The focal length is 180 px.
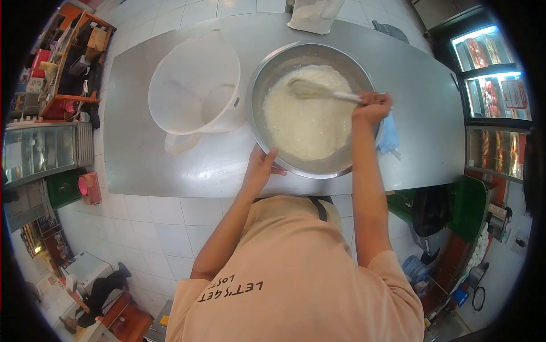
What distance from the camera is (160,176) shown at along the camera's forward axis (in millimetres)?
568

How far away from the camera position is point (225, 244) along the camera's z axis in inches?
13.66

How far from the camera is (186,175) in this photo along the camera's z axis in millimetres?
560

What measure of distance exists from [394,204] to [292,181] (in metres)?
0.85

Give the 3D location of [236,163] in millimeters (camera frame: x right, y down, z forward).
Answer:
(-107, -29, 553)

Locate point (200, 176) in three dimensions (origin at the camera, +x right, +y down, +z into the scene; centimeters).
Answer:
(-23.4, 1.4, 55.8)

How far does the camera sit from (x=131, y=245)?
1.44 m

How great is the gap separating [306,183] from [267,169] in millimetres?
380

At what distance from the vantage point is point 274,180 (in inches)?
30.75

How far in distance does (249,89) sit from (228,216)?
1.007ft

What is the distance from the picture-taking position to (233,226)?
359 mm

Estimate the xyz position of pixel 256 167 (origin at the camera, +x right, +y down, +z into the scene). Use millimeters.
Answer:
(-31, -11, 390)

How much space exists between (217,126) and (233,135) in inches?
2.35

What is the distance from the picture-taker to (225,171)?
55.7 cm

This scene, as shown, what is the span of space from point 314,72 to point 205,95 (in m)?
0.36

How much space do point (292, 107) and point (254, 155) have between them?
222 millimetres

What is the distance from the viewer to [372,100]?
1.129 feet

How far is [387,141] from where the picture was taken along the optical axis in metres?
0.50
